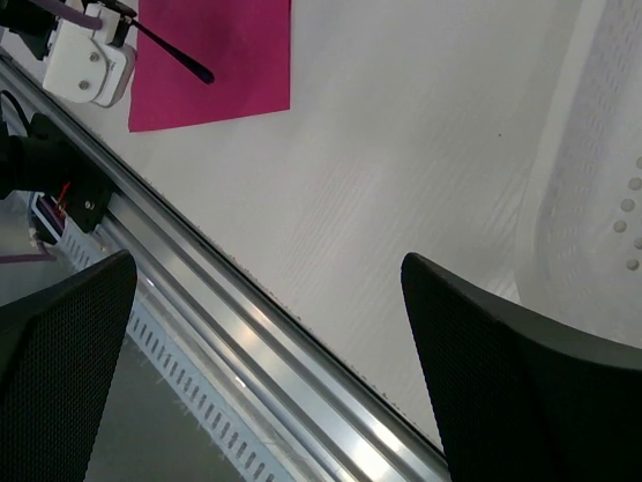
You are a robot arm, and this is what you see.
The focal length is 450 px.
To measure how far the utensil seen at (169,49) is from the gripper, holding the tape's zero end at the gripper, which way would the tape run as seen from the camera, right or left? Left
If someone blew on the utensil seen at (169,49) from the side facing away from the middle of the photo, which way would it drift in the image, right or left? Right
